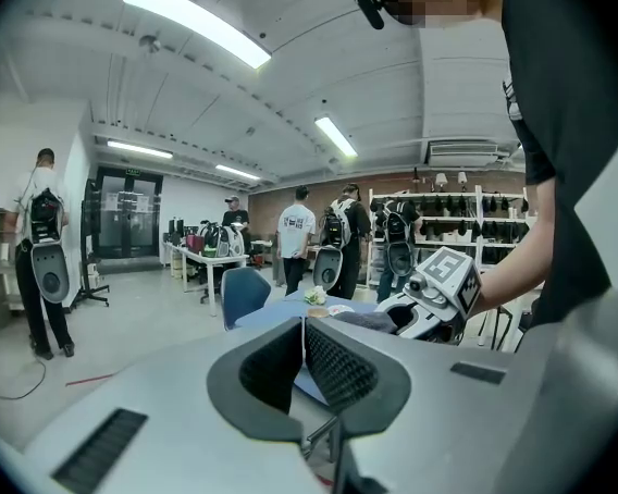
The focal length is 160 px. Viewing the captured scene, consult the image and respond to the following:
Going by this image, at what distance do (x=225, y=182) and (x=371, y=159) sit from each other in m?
4.493

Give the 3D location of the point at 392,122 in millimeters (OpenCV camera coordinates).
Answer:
(1391, -2026, 2130)

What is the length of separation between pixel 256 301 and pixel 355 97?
2710mm

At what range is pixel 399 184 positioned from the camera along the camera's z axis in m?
3.433

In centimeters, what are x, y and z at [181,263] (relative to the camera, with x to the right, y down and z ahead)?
(-292.0, 42.3, 319.2)

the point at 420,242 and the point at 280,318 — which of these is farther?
the point at 420,242

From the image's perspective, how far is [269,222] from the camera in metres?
5.392

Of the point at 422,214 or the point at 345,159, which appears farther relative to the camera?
the point at 345,159

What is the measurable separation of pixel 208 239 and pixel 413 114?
3.470m

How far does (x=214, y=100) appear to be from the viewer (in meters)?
1.625

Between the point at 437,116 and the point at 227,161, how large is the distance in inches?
172.01

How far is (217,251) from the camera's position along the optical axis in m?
1.853

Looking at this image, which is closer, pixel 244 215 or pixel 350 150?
pixel 350 150

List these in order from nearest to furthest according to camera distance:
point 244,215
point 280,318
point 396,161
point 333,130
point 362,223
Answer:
point 280,318 < point 362,223 < point 333,130 < point 244,215 < point 396,161

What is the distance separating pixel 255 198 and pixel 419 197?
5098 millimetres

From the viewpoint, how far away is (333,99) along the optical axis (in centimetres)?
176.2

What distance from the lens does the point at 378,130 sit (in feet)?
7.823

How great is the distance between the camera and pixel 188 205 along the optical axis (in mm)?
4202

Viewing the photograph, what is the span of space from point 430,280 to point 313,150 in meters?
3.436

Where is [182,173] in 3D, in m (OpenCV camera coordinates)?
(-3.582, -2.046, 3.672)

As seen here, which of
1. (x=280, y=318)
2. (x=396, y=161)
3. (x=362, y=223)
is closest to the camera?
(x=280, y=318)

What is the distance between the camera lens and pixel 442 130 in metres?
2.043

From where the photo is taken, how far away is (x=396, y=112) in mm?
1878
